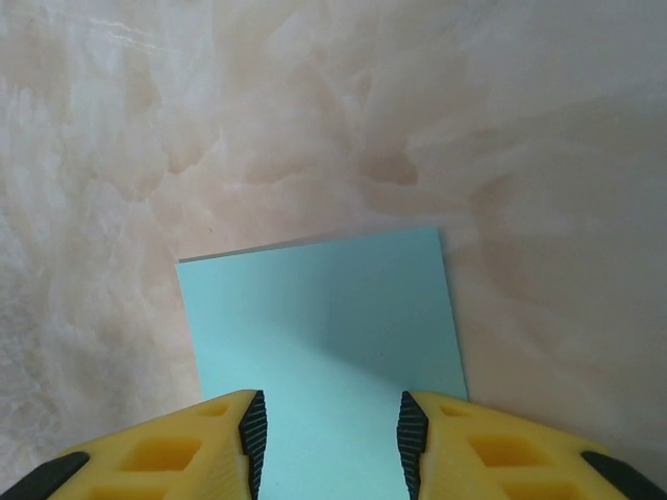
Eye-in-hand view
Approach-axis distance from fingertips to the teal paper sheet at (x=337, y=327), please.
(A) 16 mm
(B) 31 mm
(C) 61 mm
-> A
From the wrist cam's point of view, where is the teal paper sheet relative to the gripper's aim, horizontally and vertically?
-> Right 0 mm, then up 11 mm
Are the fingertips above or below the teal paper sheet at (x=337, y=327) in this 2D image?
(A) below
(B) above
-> A
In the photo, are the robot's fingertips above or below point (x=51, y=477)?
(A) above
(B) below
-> A
